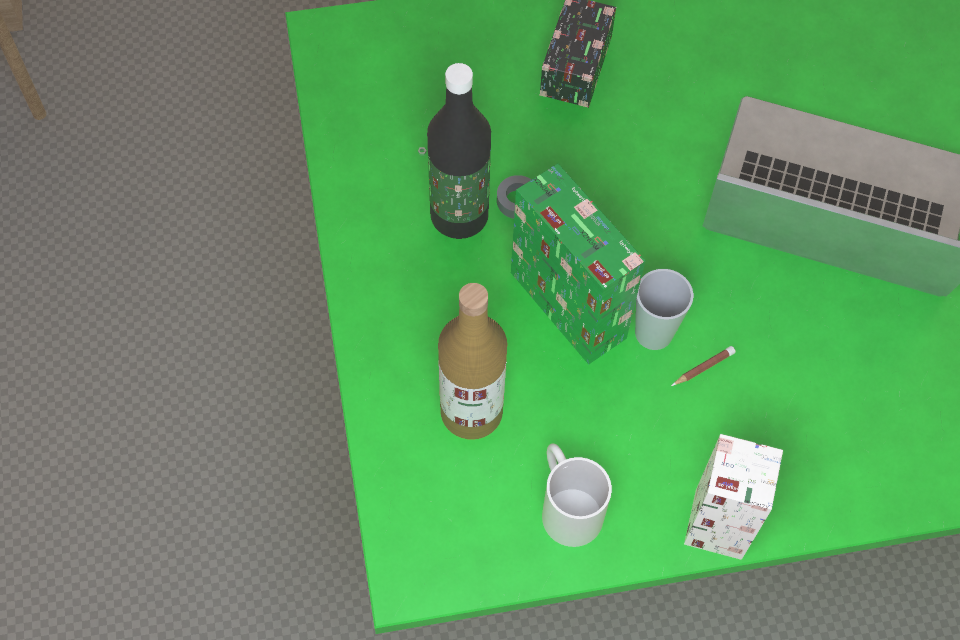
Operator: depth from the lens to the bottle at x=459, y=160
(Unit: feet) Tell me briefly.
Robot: 5.4 feet.
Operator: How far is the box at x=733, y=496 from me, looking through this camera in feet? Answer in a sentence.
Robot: The camera is 4.9 feet from the box at x=733, y=496.
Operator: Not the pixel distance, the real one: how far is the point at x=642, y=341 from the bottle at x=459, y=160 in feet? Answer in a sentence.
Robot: I'd say 1.1 feet.
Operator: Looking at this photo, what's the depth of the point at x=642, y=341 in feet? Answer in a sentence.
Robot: I'd estimate 5.7 feet.
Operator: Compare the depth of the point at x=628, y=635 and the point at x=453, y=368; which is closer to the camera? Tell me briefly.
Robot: Looks like the point at x=453, y=368.
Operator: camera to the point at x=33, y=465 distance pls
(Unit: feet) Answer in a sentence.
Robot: The point at x=33, y=465 sits about 8.6 feet away.
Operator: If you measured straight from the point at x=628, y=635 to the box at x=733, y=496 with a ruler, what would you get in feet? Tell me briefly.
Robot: Around 3.6 feet.
